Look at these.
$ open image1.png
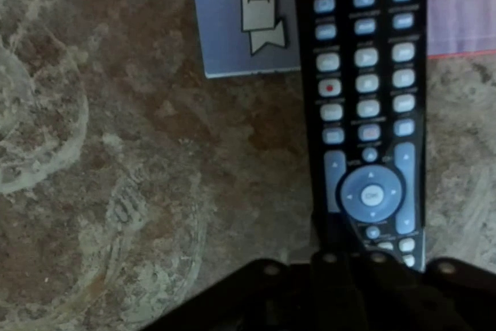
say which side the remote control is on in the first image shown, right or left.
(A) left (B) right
(B)
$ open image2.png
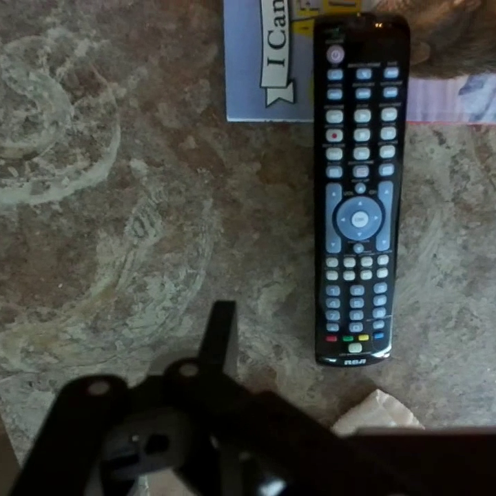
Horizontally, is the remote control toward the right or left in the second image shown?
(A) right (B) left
(A)
